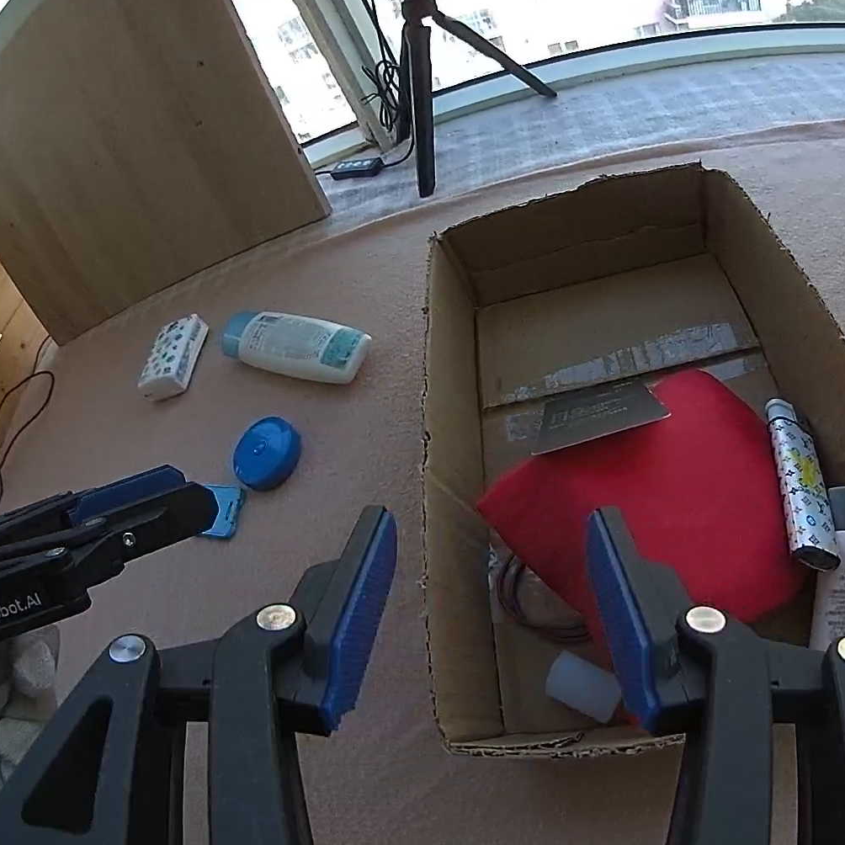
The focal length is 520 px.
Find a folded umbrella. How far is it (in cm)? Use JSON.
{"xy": [801, 485], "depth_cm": 16.5}
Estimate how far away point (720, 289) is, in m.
0.273
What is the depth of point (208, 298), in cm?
48.6
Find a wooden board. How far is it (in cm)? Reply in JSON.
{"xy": [125, 121], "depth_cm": 39.8}
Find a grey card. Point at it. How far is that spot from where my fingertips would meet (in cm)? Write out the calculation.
Where the fingertips would meet: pixel (493, 527), depth ≈ 12.9 cm
Grey card: pixel (602, 422), depth ≈ 19.1 cm
Forward = object depth - fingertip depth = 19.1 - 12.9 = 6.2 cm
Right of the fingertips ≈ 4.1 cm
Down from the fingertips ≈ -2.3 cm
Distance = √(forward² + right² + down²) = √(6.2² + 4.1² + (-2.3)²) = 7.8 cm
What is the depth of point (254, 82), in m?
0.388
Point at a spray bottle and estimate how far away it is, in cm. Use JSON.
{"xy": [842, 568], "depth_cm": 14.9}
